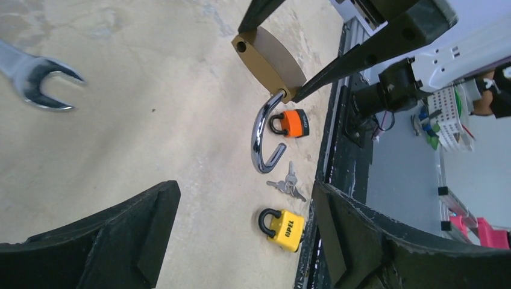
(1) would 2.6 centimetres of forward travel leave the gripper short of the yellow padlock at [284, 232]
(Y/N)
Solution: Y.
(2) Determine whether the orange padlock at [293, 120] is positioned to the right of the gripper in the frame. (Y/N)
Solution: Y.
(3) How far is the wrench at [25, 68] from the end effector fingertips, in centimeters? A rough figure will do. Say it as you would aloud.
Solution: Twenty-two centimetres.
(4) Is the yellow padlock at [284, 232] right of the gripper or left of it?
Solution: Right.
